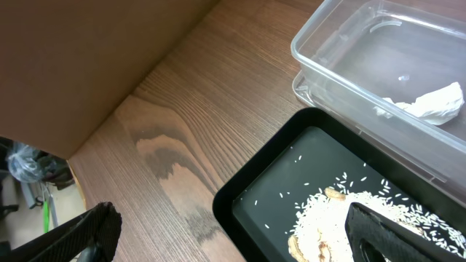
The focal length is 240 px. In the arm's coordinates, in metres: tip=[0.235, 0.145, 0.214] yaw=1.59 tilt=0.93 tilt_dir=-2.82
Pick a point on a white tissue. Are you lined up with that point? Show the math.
White tissue: pixel (435, 108)
Spot straight below the gripper: (300, 229)
Gap right in the image ≈ 0.157 m
Gap up in the image ≈ 0.119 m
Image right, in the arm's axes = (cos(yaw), sin(yaw)) = (cos(1.59), sin(1.59)) = (-0.019, 1.000)
Image up, in the arm's axes = (-sin(yaw), cos(yaw)) = (-1.000, -0.019)
Move = gap right * image right + gap up * image up = 0.157 * (-0.019, 1.000) + 0.119 * (-1.000, -0.019) = (-0.122, 0.155) m
Target = tip + move = (0.235, 0.145) + (-0.122, 0.155) = (0.113, 0.300) m
Length of the move = sqrt((-0.122)^2 + 0.155^2) = 0.197 m
Lined up (within 0.02 m)? 0.197 >= 0.02, so no
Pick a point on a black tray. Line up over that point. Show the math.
Black tray: pixel (314, 137)
Spot straight below the gripper: (300, 229)
Gap right in the image ≈ 0.030 m
Gap up in the image ≈ 0.115 m
Image right, in the arm's axes = (cos(yaw), sin(yaw)) = (cos(1.59), sin(1.59)) = (-0.019, 1.000)
Image up, in the arm's axes = (-sin(yaw), cos(yaw)) = (-1.000, -0.019)
Move = gap right * image right + gap up * image up = 0.030 * (-0.019, 1.000) + 0.115 * (-1.000, -0.019) = (-0.116, 0.028) m
Target = tip + move = (0.235, 0.145) + (-0.116, 0.028) = (0.119, 0.173) m
Length of the move = sqrt((-0.116)^2 + 0.028^2) = 0.119 m
Lined up before moving (within 0.02 m)? 0.119 >= 0.02, so no
